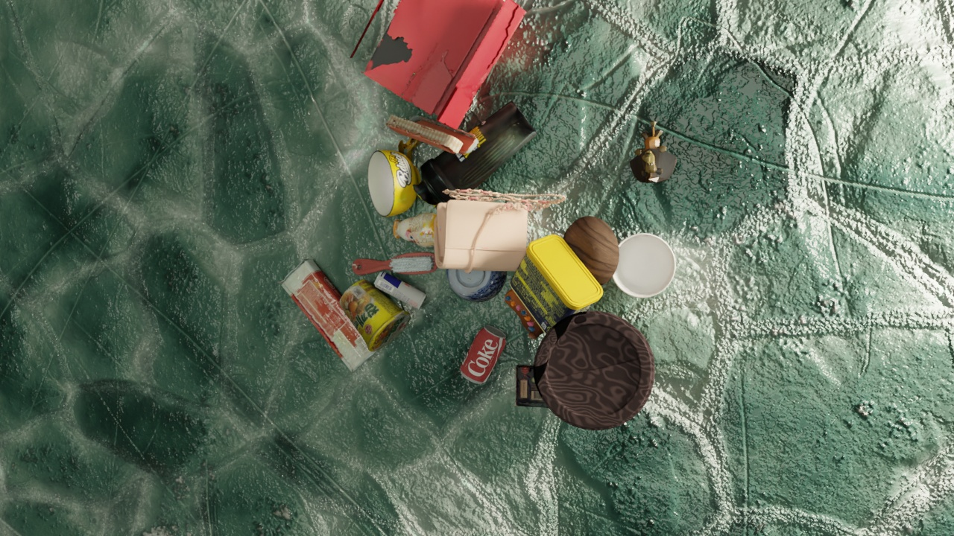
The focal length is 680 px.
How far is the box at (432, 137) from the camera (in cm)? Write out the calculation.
Edge pixels: (388, 118), (476, 148)
Real size: about 15.6 cm
Apparent size = sqrt((476 - 388)^2 + (148 - 118)^2) = 93 px
Depth = focal length * real size / apparent size = 680 * 15.6 / 93 = 114.1 cm
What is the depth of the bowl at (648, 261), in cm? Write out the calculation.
Edge pixels: (644, 233), (644, 298)
Real size: about 10.7 cm
Apparent size = 298 - 233 = 65 px
Depth = focal length * real size / apparent size = 680 * 10.7 / 65 = 111.9 cm
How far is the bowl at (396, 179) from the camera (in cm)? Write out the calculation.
Edge pixels: (392, 150), (392, 216)
Real size: about 11.7 cm
Apparent size = 216 - 150 = 66 px
Depth = focal length * real size / apparent size = 680 * 11.7 / 66 = 120.5 cm
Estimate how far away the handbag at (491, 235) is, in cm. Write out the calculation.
Edge pixels: (445, 191), (565, 199)
Real size: about 19.2 cm
Apparent size = sqrt((565 - 445)^2 + (199 - 191)^2) = 120 px
Depth = focal length * real size / apparent size = 680 * 19.2 / 120 = 108.8 cm
